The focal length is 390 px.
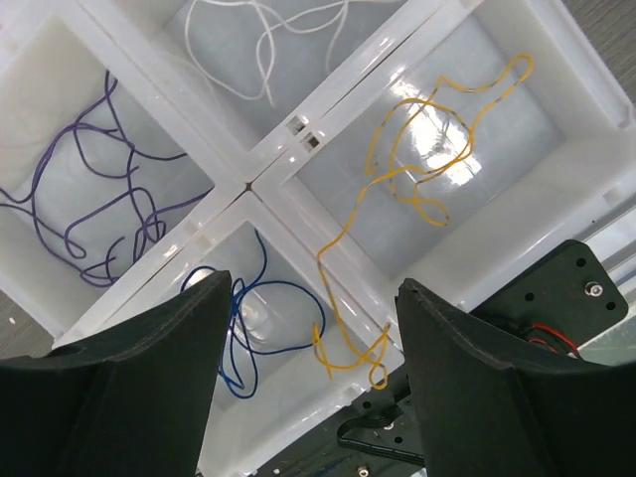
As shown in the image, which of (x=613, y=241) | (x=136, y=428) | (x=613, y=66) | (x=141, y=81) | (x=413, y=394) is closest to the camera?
(x=136, y=428)

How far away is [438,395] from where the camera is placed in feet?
0.321

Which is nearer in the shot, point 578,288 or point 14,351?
point 578,288

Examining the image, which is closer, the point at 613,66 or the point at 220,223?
the point at 220,223

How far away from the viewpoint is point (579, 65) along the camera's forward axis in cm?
19.8

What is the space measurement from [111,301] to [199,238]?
0.197 feet

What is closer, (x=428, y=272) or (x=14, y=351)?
(x=428, y=272)

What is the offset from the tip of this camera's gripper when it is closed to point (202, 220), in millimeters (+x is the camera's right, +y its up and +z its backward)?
(-54, 27, -38)

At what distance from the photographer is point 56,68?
195 mm

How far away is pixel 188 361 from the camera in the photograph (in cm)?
10.2

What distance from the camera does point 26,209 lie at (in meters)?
0.265

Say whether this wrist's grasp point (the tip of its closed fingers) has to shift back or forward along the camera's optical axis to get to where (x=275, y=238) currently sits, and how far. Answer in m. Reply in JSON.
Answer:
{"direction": "forward", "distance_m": 0.039}

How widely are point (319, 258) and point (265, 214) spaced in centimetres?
3.4

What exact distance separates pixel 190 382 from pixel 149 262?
0.107m

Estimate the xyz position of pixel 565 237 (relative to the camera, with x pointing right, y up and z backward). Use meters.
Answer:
(0.121, 0.001, -0.189)

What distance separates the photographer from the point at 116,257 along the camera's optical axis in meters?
0.273

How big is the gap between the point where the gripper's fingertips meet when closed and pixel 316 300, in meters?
0.124

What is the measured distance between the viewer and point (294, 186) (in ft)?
0.668

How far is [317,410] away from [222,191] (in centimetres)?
12.9

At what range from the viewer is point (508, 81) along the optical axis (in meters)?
0.238

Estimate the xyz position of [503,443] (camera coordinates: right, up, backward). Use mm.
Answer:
(32, -36, -67)

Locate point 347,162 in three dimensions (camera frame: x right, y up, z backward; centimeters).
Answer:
(1.8, 4.9, -25.3)

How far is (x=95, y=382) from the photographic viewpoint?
6.0cm

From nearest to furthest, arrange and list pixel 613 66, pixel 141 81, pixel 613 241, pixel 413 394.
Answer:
pixel 413 394
pixel 141 81
pixel 613 66
pixel 613 241

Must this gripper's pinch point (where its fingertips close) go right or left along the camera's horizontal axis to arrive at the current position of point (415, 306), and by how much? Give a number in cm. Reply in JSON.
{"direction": "right", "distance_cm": 3.2}

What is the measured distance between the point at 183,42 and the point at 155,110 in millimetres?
89

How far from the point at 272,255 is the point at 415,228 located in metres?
0.099
